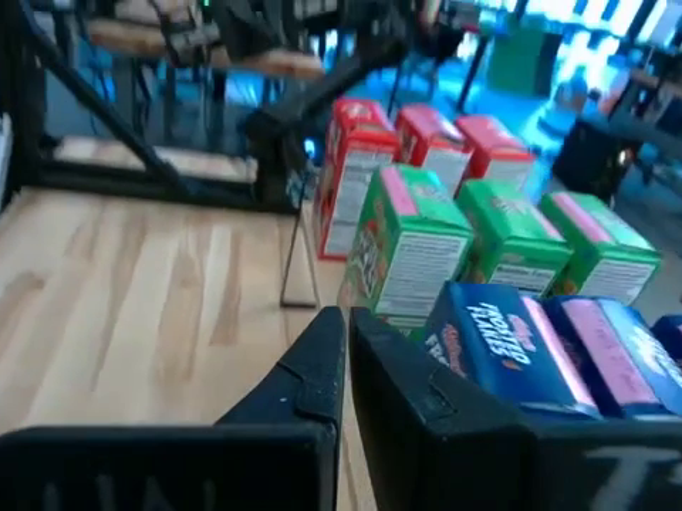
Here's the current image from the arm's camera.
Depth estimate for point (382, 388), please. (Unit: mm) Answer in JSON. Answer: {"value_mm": 75}
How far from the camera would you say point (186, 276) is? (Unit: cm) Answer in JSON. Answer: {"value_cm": 56.9}
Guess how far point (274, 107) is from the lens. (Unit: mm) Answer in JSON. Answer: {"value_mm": 649}
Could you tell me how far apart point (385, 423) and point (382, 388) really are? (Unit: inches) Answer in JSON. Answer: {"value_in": 0.2}
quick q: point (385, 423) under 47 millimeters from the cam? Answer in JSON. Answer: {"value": false}
